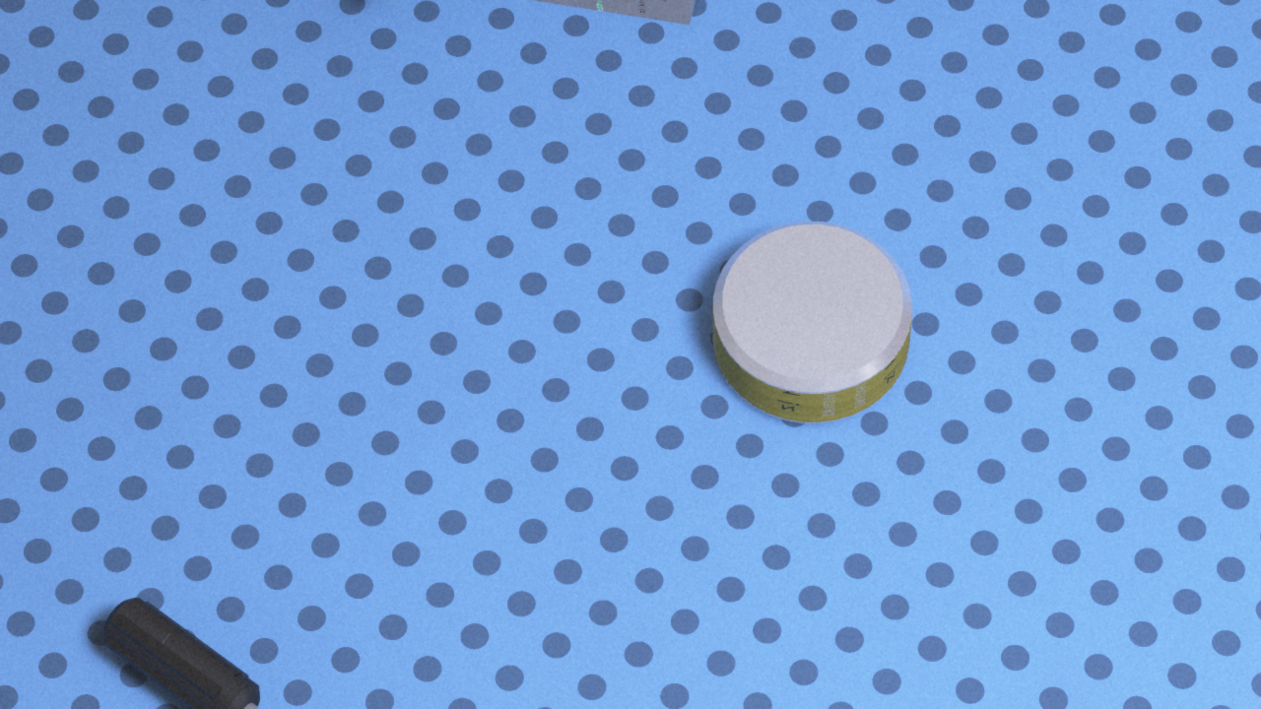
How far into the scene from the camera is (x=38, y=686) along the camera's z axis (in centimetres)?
165.5

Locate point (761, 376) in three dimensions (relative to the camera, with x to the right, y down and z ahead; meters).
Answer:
(0.055, 0.009, 1.685)

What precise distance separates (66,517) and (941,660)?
375 millimetres

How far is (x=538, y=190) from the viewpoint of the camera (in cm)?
177.1

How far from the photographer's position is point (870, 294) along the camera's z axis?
1.70 meters

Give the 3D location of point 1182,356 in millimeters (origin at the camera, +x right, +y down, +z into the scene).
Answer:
(238, 1, 1722)

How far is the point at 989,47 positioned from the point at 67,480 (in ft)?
1.50

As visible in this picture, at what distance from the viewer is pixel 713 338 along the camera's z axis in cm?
171.7

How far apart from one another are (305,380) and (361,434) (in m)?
0.04

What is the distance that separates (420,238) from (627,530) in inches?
6.76

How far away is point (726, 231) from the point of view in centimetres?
175.8

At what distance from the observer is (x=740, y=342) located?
1690 millimetres

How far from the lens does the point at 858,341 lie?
168.9 centimetres

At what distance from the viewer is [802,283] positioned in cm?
170.4

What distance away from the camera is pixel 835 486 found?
169.4cm

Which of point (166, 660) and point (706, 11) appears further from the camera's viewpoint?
point (706, 11)

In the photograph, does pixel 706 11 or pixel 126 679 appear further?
pixel 706 11

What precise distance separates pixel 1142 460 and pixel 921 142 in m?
0.18

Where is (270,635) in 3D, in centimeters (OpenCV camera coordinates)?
(-15.0, 11.7, 166.4)
